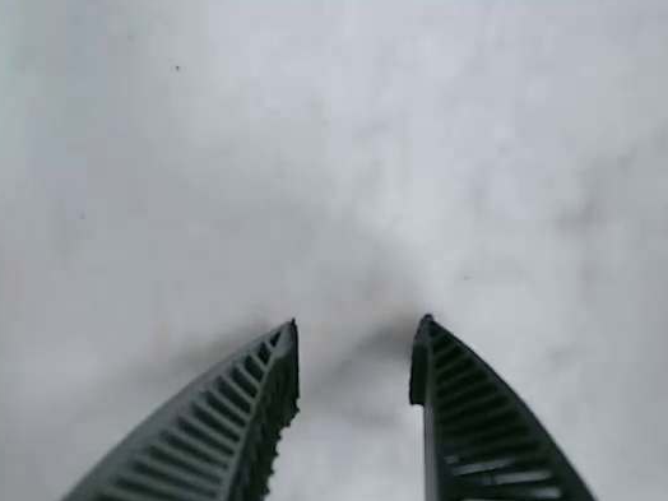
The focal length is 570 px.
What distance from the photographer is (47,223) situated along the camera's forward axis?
13.4 centimetres

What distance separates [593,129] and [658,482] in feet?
0.257

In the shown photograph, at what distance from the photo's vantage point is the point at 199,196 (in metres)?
0.131

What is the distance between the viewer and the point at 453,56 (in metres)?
0.125

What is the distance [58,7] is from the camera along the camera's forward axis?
0.131 metres

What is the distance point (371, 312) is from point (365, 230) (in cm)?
1.9

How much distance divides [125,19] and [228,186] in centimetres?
4.4

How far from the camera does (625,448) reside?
128 mm

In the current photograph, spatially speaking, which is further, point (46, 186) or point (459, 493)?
point (46, 186)

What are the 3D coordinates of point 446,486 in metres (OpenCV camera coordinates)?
(0.016, 0.034, 0.084)

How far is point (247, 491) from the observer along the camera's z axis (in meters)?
0.087

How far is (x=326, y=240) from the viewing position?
130mm

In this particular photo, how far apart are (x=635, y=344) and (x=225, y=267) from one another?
9.2 cm

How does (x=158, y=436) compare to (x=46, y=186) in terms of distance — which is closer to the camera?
(x=158, y=436)

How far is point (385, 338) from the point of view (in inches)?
5.14

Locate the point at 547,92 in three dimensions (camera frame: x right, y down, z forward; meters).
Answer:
(0.046, -0.034, 0.125)

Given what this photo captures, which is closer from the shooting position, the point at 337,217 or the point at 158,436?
the point at 158,436

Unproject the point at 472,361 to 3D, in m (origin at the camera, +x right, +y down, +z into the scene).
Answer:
(0.026, 0.021, 0.109)

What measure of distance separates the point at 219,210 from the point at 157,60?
0.037 m

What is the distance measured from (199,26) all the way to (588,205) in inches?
3.72

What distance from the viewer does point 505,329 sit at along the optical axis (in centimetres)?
12.8
